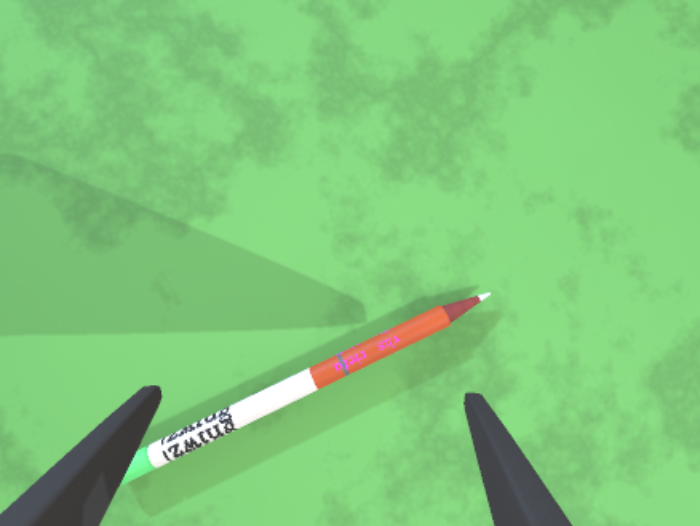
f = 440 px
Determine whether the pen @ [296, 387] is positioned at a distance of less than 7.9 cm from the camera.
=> no
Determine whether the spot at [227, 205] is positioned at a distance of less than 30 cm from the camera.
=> yes
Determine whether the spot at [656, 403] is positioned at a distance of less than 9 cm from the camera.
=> no
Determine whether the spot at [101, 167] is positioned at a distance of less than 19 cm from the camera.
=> yes
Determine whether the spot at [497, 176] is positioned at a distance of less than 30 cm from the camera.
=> yes
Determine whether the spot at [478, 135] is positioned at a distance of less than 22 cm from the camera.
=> yes
